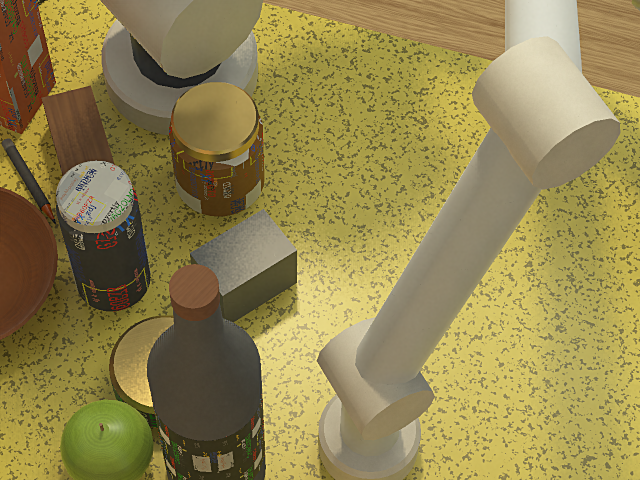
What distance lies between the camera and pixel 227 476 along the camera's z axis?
109.3 cm

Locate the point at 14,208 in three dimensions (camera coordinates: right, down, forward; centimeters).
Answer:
(-25.2, -2.6, 126.0)

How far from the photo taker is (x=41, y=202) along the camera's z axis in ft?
4.210

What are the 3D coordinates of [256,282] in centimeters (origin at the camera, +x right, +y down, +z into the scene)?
(-5.0, 3.4, 121.0)

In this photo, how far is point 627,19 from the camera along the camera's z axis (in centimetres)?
227.4

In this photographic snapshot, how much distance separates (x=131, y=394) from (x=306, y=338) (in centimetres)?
15.3

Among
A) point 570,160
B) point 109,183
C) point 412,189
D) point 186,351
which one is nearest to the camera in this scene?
point 570,160

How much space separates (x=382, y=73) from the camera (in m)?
1.365

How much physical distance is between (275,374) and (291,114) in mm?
250

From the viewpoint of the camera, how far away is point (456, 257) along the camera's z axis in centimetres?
94.3

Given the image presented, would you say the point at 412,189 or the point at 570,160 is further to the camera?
the point at 412,189

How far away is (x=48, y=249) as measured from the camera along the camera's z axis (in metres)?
1.239

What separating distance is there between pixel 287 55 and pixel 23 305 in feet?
1.097

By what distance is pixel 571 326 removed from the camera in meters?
1.243

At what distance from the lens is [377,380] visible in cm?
104.4

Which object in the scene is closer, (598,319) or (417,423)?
(417,423)

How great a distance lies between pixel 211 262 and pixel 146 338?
78 millimetres
